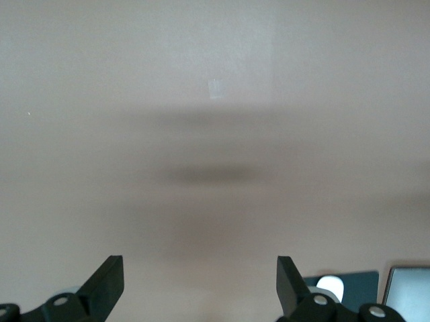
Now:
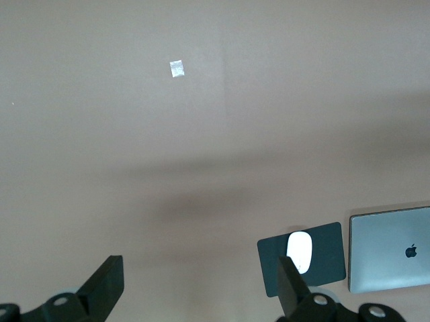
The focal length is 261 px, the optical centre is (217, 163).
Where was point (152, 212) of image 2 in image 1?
[173, 240]
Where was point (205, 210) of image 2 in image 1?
[231, 244]
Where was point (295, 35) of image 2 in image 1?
[365, 59]
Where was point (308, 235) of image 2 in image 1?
[341, 280]
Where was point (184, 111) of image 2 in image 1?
[219, 138]
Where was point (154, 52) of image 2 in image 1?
[191, 67]
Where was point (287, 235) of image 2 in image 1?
[318, 277]
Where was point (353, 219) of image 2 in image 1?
[394, 269]
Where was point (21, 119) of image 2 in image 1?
[36, 131]
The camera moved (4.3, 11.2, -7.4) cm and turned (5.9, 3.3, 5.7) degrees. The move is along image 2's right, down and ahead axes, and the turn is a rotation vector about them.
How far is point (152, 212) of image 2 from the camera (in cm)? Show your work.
Match in image 1: (173, 240)
Lens distortion: small
Without the rotation = (173, 240) rotated by (-5.9, -3.3, -5.7) degrees = (165, 276)
Disparity in y = 276 − 212 = 64 px
Pixels from centre = 276 − 163 = 113 px
Depth = (focal length × move down − pixels from centre × move ahead) / disparity = (261 × 11.2 − 113 × (-7.4)) / 64 = (2923.2 − (-836.2)) / 64 = 3759.4 / 64 = 58.7 cm
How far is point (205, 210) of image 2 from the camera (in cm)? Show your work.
Match in image 1: (231, 244)
Lens distortion: small
Without the rotation = (231, 244) rotated by (-5.9, -3.3, -5.7) degrees = (226, 273)
Disparity in y = 273 − 210 = 63 px
Pixels from centre = 273 − 163 = 110 px
Depth = (focal length × move down − pixels from centre × move ahead) / disparity = (261 × 11.2 − 110 × (-7.4)) / 63 = (2923.2 − (-814)) / 63 = 3737.2 / 63 = 59.3 cm
